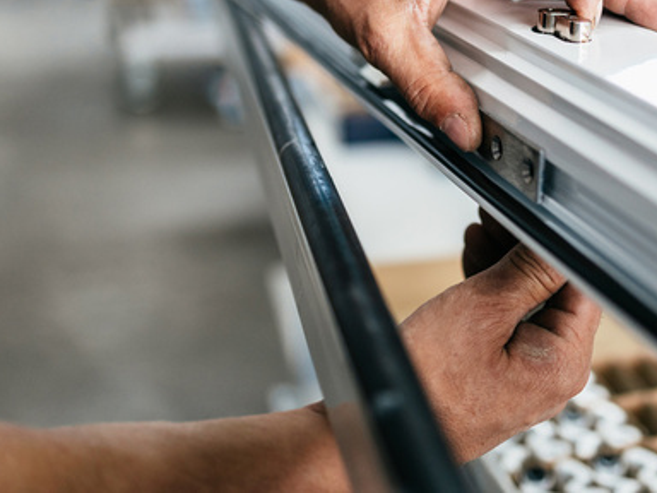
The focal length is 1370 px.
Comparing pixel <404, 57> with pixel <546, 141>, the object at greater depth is pixel <404, 57>.
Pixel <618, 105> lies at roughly 0.684 meters from the camera.
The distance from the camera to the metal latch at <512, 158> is 0.753 meters.
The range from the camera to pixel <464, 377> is 0.744 meters.
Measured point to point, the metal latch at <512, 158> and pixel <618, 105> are 0.092 meters apart.
